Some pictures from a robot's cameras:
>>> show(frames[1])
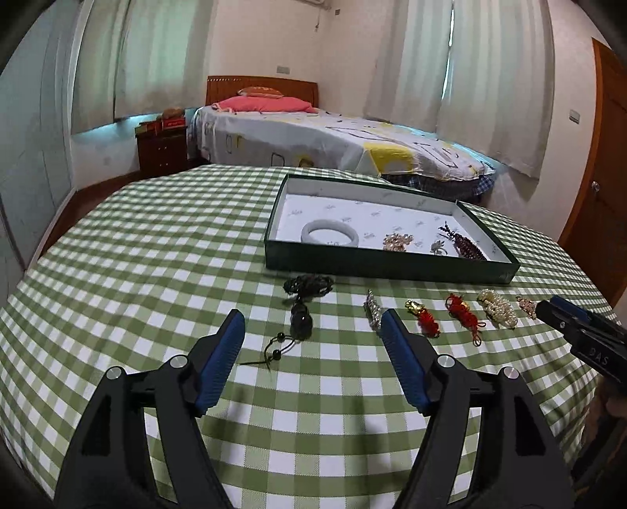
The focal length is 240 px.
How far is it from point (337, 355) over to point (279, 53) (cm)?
297.4 cm

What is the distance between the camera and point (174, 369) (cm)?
6.3 cm

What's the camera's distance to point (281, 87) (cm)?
223.1 cm

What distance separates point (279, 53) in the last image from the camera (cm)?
200.3 cm

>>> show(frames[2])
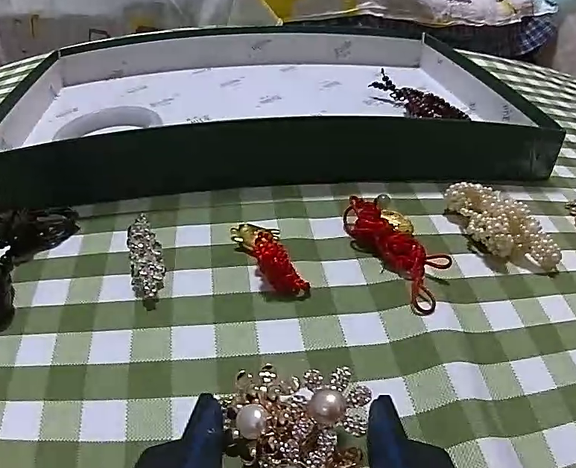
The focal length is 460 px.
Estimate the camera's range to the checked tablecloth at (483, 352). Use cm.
14.6 cm

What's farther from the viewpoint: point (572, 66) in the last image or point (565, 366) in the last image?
Point (572, 66) in the last image

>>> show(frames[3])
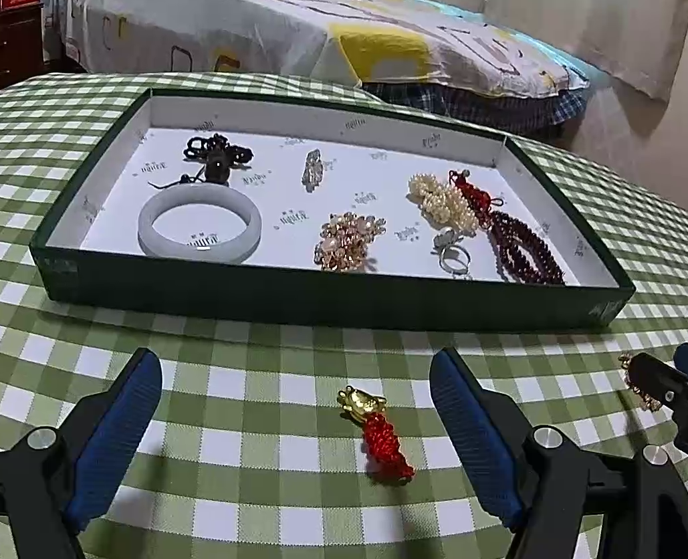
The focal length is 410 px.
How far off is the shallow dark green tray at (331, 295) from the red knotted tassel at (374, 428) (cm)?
5.9 cm

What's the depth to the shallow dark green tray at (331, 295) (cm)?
17.4 cm

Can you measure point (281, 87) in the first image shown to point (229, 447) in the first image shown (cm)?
291.3 cm

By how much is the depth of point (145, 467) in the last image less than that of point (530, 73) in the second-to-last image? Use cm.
34.2 cm

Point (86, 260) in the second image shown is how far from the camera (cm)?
17.8 cm

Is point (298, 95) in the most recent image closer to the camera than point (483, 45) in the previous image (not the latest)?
Yes

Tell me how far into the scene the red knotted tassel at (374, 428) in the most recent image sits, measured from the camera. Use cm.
14.8 cm

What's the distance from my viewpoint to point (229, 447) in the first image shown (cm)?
10.0 cm

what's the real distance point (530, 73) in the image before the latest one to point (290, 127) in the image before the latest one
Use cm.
41.1 cm

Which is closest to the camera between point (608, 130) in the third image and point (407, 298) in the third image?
Point (407, 298) in the third image

